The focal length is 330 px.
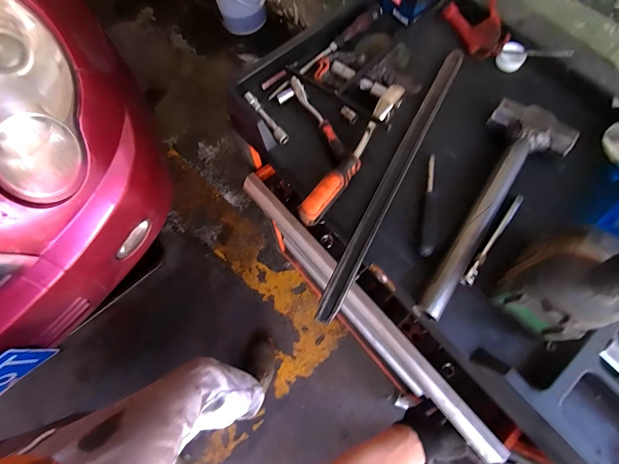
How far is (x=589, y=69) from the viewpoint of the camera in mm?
483

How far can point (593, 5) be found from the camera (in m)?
0.773

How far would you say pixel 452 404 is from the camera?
1.583 ft

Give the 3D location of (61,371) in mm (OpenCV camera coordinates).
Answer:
(-819, 459, 1097)

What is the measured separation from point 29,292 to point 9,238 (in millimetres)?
112

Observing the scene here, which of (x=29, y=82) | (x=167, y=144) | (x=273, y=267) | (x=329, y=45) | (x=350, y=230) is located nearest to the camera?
(x=350, y=230)

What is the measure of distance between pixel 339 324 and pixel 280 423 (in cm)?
38.7

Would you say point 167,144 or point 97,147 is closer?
point 97,147

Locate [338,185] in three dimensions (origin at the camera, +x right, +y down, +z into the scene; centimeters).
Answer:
(3.8, -6.0, 43.0)

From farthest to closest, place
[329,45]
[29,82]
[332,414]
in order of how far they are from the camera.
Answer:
1. [332,414]
2. [29,82]
3. [329,45]

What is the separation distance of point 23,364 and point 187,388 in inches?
13.44

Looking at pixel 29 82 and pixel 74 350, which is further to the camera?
pixel 74 350

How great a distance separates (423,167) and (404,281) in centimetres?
16.4

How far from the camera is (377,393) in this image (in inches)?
44.14

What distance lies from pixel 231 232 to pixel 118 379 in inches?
25.19

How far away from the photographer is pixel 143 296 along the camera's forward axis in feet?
4.089

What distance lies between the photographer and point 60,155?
641 millimetres

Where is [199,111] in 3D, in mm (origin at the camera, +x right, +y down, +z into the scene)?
(-522, -570, 1579)

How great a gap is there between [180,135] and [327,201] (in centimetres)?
129.7

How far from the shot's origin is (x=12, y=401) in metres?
1.018

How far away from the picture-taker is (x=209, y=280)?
128.5cm

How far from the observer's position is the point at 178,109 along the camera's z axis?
1562mm

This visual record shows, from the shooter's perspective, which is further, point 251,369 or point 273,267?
point 273,267
